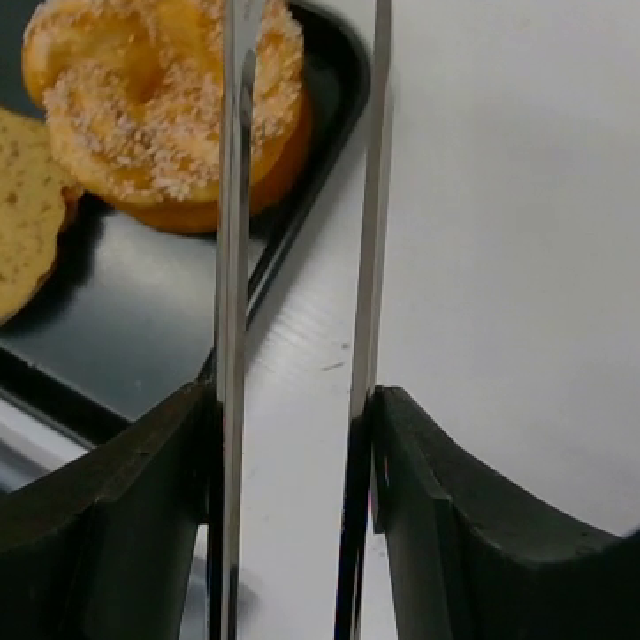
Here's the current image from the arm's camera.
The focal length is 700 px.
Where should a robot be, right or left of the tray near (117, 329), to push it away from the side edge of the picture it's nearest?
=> Left
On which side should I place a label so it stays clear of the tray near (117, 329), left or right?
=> Right
